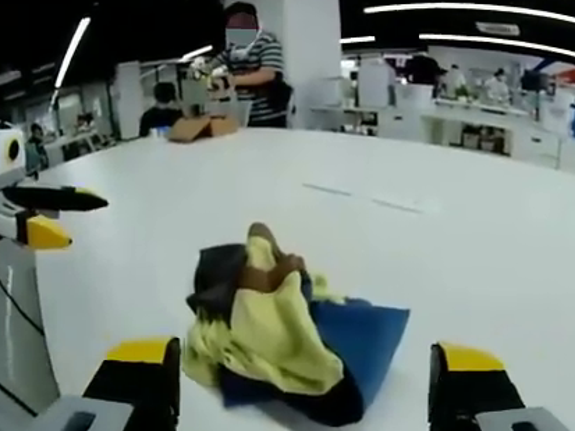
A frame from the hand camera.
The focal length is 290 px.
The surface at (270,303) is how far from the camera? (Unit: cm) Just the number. 20.6
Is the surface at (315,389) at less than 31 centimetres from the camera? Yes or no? yes
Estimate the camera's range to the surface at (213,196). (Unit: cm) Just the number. 61.7
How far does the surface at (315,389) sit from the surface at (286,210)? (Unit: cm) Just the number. 37.5
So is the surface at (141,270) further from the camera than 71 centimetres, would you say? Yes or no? no
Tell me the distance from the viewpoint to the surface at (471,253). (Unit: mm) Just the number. 347
